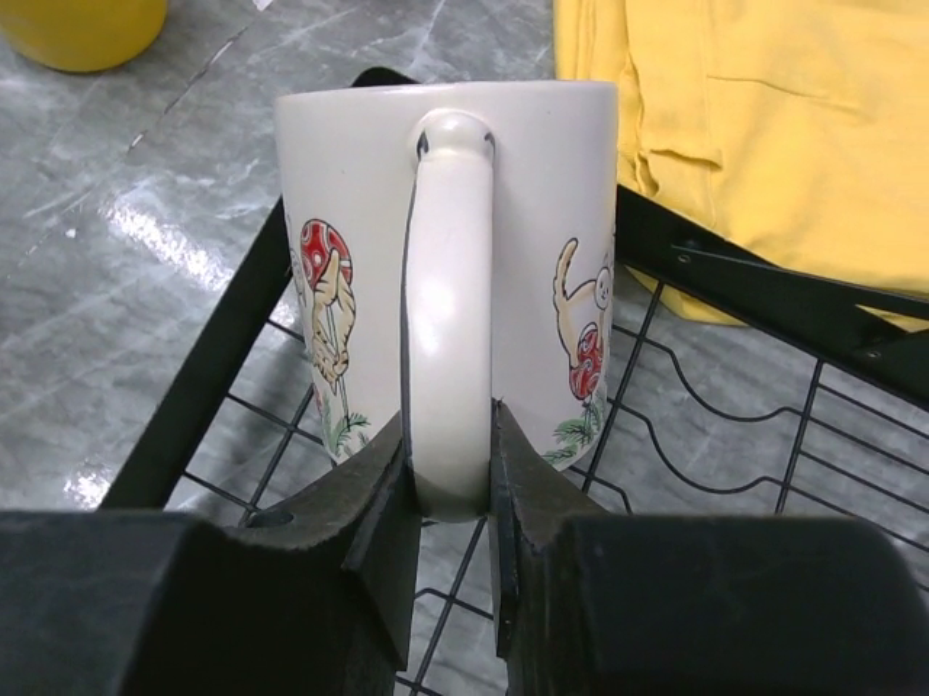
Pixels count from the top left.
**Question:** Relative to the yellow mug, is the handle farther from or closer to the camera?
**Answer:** closer

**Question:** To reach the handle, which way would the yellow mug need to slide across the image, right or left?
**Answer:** right

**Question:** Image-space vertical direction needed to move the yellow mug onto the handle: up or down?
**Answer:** down

